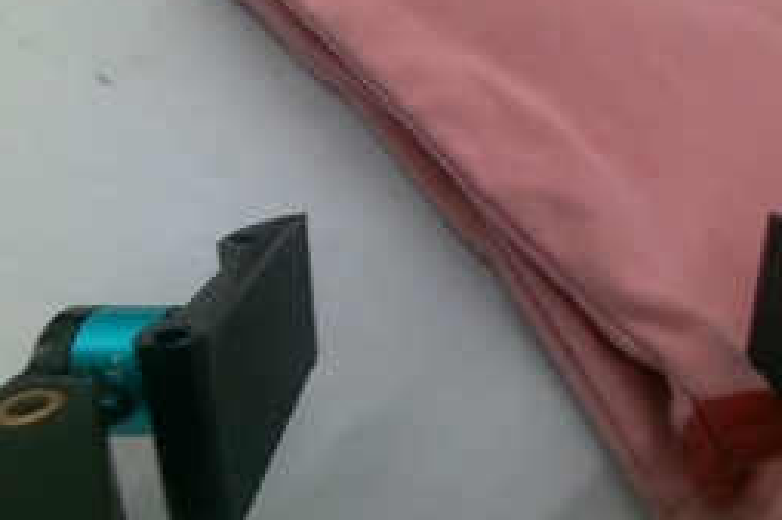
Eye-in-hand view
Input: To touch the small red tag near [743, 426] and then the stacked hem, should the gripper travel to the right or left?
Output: left
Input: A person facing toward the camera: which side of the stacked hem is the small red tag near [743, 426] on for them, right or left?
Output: left
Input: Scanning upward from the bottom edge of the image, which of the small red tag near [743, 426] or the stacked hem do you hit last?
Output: the stacked hem
